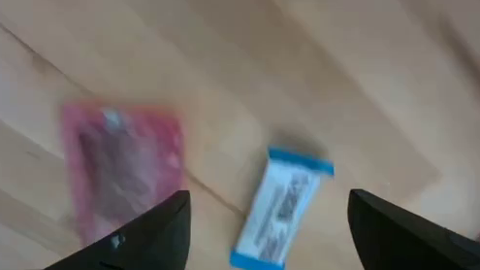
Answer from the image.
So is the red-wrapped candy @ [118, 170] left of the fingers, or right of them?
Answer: Left, that's it.
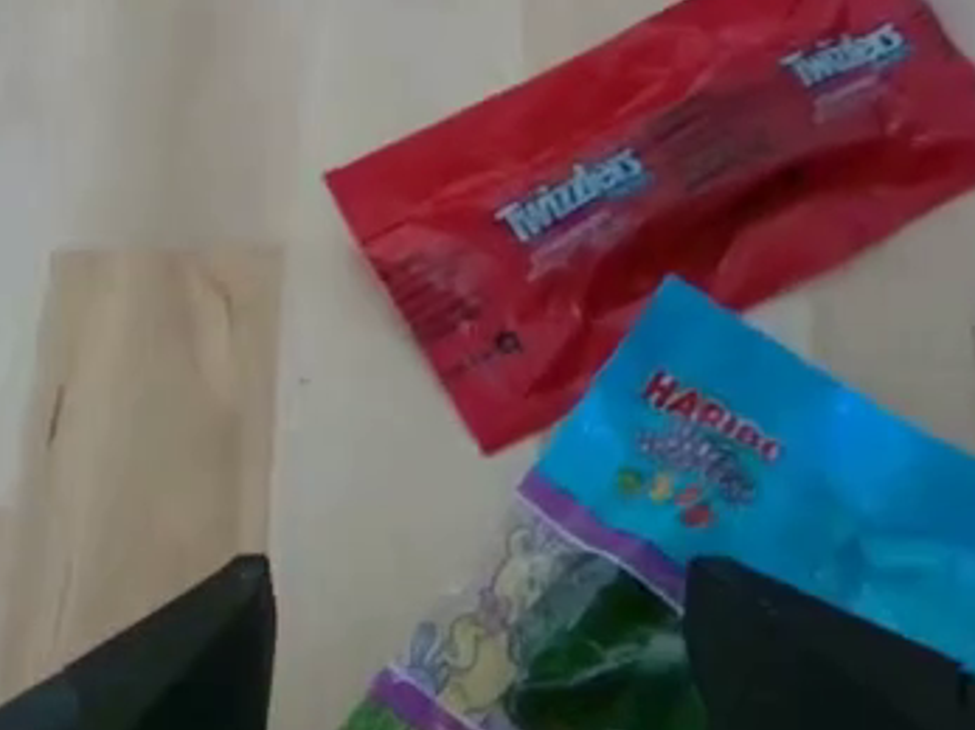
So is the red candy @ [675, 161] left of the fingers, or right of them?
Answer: Right, that's it.
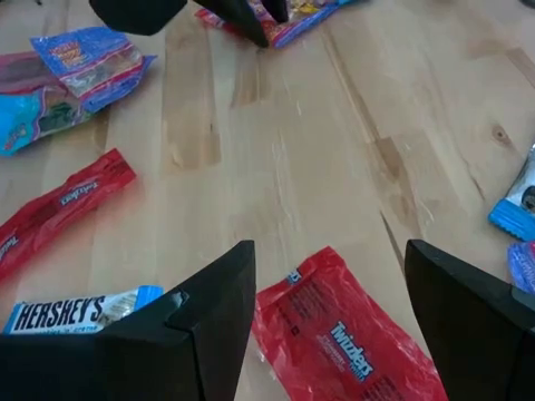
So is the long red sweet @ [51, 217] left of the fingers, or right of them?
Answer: Left, that's it.
